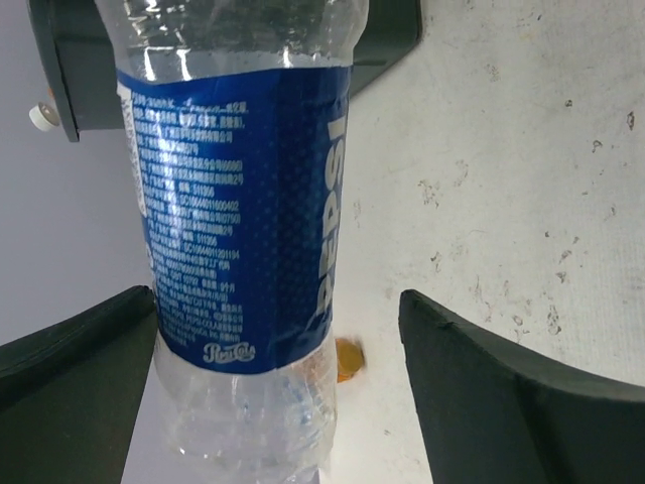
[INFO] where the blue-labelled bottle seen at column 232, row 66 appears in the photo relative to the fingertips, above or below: above
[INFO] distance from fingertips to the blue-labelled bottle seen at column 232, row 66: 8.4 cm
